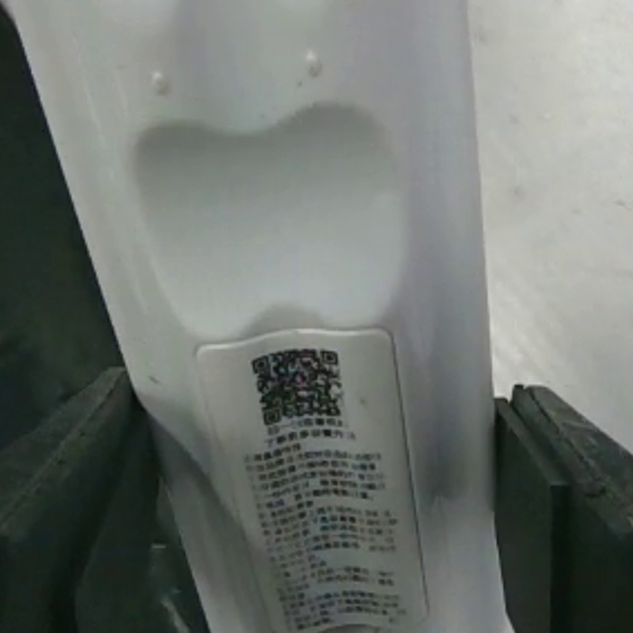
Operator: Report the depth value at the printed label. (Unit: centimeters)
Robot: 12.0cm
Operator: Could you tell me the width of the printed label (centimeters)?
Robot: 2.3cm
